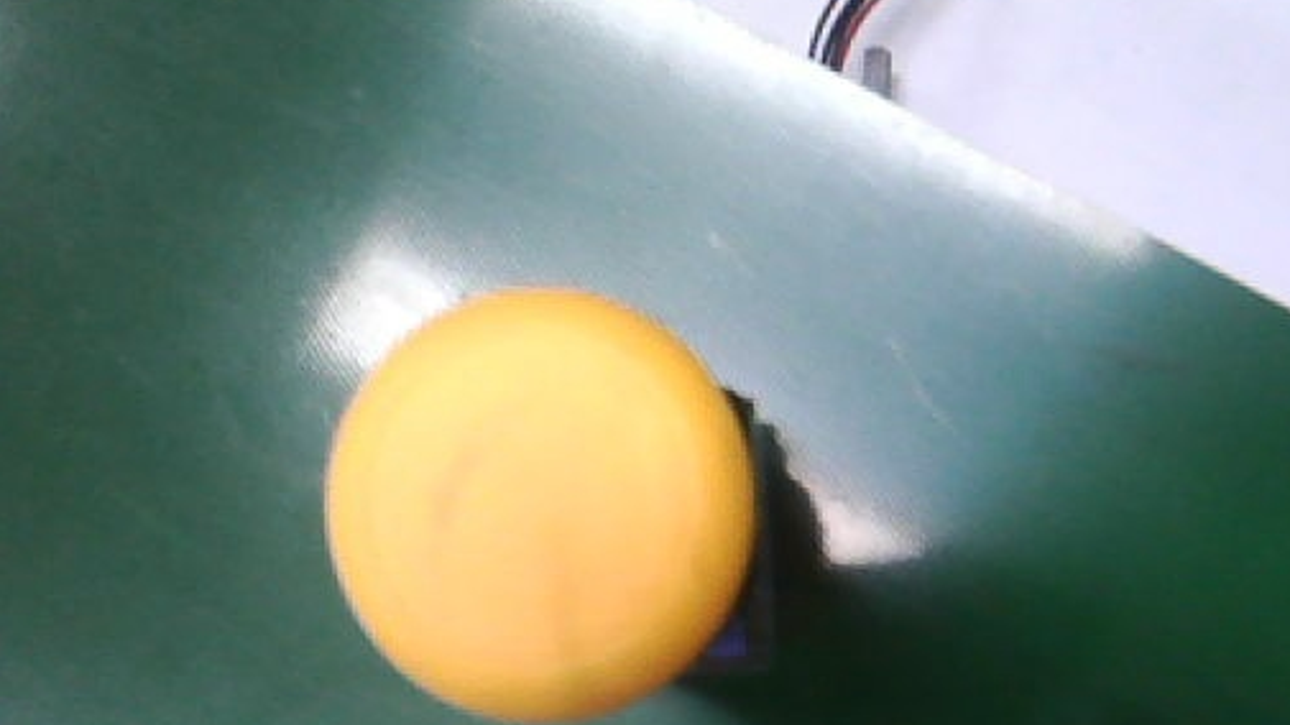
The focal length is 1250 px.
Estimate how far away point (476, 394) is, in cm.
10.8
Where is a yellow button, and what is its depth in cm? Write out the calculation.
Location: (540, 470)
Endpoints: (445, 314), (637, 697)
Apparent span = √((637 − 445)² + (697 − 314)²) = 428 px
Actual span ≈ 3.8 cm
Distance from the camera = focal length × actual span ÷ apparent span = 1250 × 3.8 ÷ 428 = 11.1 cm
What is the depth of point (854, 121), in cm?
18.3
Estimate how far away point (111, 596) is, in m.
0.186
